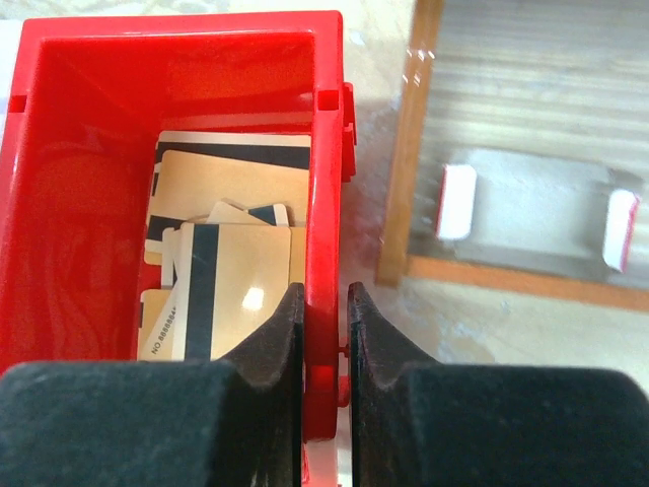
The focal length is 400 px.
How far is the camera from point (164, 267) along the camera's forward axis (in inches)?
7.24

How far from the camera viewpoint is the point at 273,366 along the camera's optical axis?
74 millimetres

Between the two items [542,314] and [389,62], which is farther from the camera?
[389,62]

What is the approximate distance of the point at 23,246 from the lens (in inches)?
5.46

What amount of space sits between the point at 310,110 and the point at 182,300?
0.10m

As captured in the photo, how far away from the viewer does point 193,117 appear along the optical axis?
7.32 inches

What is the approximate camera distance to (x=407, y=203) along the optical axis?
0.17 meters

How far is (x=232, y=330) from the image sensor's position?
0.18m

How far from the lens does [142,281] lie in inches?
7.52

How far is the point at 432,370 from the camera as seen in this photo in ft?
0.11

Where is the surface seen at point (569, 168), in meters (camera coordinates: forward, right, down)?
(0.184, 0.111, -0.037)

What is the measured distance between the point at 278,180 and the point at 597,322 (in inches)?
6.40

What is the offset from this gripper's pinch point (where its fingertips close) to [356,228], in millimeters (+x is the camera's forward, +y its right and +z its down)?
(51, 14, -26)

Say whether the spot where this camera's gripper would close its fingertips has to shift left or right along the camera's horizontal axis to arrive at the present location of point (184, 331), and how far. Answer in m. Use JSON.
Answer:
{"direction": "left", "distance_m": 0.065}

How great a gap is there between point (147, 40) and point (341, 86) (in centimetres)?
7.3

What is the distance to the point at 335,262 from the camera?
12.0cm

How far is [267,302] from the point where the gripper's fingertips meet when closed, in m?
0.04

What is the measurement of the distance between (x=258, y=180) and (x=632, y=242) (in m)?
0.18

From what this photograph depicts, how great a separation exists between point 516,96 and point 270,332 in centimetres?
18.1

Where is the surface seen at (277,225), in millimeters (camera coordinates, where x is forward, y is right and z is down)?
(181, -24, -10)

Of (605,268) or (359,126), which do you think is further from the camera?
(359,126)

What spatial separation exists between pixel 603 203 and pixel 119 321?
22.9 cm

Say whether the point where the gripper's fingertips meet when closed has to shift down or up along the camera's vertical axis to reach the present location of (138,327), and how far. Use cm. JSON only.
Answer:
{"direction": "down", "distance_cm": 2.2}

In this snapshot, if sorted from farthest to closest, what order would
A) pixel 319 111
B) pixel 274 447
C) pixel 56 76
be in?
1. pixel 56 76
2. pixel 319 111
3. pixel 274 447

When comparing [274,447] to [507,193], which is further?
[507,193]

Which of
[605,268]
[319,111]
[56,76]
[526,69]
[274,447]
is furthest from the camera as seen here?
[526,69]

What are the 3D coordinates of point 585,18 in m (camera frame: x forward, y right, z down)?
(0.203, 0.131, -0.119)
